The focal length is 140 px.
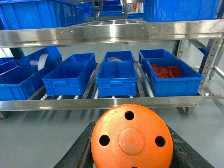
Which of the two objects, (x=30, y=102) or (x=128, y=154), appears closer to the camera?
(x=128, y=154)

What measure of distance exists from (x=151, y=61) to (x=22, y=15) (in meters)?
1.144

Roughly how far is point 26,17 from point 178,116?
147.4 cm

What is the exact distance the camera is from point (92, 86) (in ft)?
4.625

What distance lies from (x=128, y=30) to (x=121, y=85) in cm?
44.7

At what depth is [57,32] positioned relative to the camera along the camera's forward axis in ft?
2.701

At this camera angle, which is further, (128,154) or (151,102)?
(151,102)

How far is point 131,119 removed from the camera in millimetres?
76

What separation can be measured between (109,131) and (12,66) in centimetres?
216.4

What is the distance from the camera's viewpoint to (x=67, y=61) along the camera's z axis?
170.2 centimetres

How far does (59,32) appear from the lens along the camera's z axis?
32.42 inches

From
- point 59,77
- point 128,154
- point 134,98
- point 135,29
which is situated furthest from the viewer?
point 59,77

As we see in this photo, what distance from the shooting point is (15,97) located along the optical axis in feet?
3.829

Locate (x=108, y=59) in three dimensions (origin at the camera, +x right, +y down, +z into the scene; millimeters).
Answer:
(-64, -333, 1696)

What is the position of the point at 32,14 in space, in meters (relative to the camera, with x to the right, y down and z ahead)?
(-0.461, -0.411, 0.796)

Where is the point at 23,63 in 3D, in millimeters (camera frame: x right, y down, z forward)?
(-1033, -270, 1591)

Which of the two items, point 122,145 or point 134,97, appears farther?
point 134,97

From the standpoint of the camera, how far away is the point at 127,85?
1.127 metres

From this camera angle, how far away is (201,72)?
45.30 inches

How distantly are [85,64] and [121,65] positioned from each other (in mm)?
398

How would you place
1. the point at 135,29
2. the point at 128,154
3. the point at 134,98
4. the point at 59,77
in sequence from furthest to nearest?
the point at 59,77
the point at 134,98
the point at 135,29
the point at 128,154

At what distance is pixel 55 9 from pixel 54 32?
5.13 inches

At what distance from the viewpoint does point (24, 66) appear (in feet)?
5.116
